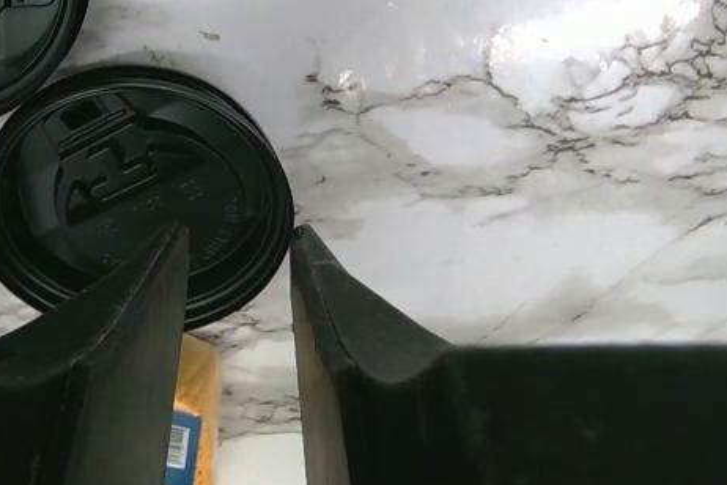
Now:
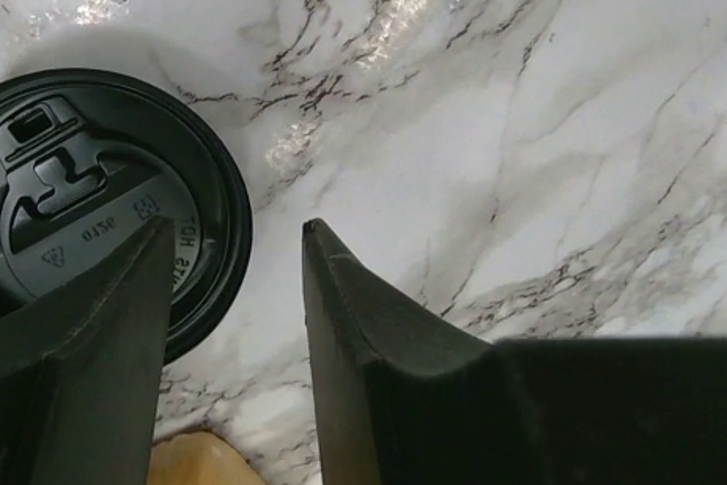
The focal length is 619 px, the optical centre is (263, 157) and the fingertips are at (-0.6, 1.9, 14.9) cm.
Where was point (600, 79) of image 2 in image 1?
out of view
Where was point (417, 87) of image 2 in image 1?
[627, 191]
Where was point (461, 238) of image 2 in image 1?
[545, 317]
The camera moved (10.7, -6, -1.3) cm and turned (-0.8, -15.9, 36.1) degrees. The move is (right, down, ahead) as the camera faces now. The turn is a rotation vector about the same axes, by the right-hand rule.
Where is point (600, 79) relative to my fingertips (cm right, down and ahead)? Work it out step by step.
Same point in image 1: out of view, so can't triangulate
Depth ≈ 17.5 cm
Right of the camera = (x - centre x) · depth / focal length = (600 - 263) · 17.5 / 619 = 9.5 cm
Down from the camera = (y - centre y) · depth / focal length = (79 - 157) · 17.5 / 619 = -2.2 cm
Offset = (right, down, depth) - fingertips = (9.5, -2.2, 17.5) - (-0.6, 1.9, 14.9) = (10.1, -4.1, 2.6) cm
Is that point where the fingertips would close? no
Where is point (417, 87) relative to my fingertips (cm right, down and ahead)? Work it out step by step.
Same point in image 1: (627, 191)
Lens distortion: small
With the camera's turn undone = (627, 191) rotated by (0.8, 15.9, -36.1) degrees = (830, -145)
Shift in x = 830 - 417 = 413 px
Pixels from centre = 830 - 263 = 567 px
Depth = (focal length · move right - pixels from centre · move ahead) / shift = (619 · 10.7 - 567 · (-1.3)) / 413 = (6623.3 - (-737.1)) / 413 = 7360.4 / 413 = 17.8 cm
Right of the camera = (x - centre x) · depth / focal length = (417 - 263) · 17.8 / 619 = 4.4 cm
Down from the camera = (y - centre y) · depth / focal length = (87 - 157) · 17.8 / 619 = -2.0 cm
Offset = (right, down, depth) - fingertips = (4.4, -2.0, 17.8) - (-0.6, 1.9, 14.9) = (5.0, -3.9, 2.9) cm
Is that point where the fingertips would close? no
